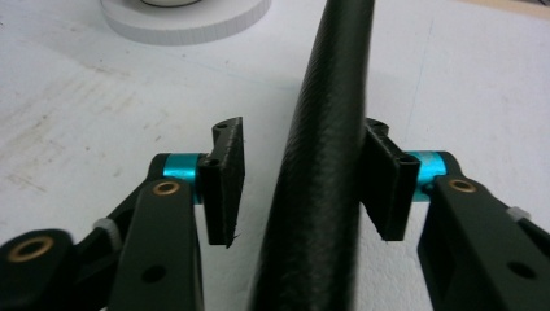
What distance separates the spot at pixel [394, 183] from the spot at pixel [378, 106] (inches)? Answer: 5.2
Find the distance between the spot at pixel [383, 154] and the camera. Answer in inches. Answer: 3.4
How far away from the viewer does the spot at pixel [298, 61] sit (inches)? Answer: 9.0
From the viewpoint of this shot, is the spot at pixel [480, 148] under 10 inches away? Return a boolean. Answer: true
